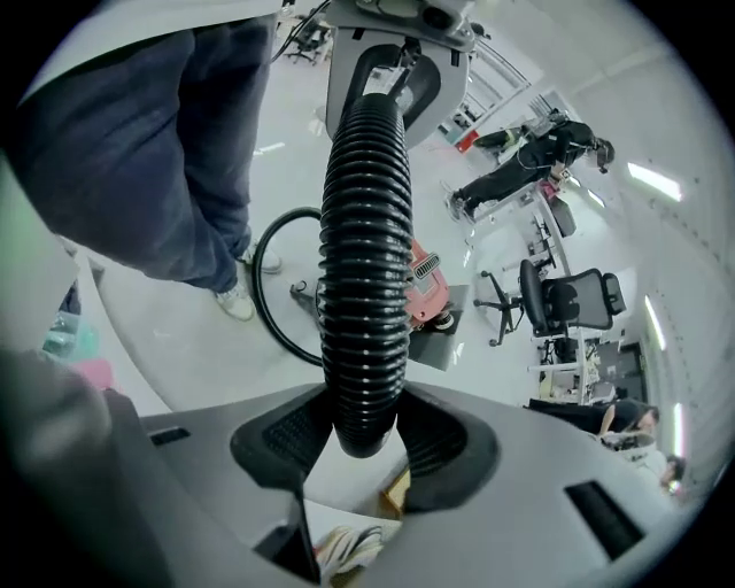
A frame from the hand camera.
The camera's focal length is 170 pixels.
hey which is further back, the point at column 358, row 262 or the point at column 465, row 252
Answer:
The point at column 465, row 252
hey which is further back, the point at column 365, row 365 or the point at column 493, row 280
Answer:
The point at column 493, row 280
hey which is further back, the point at column 380, row 268 or the point at column 219, row 395
Answer:
The point at column 219, row 395
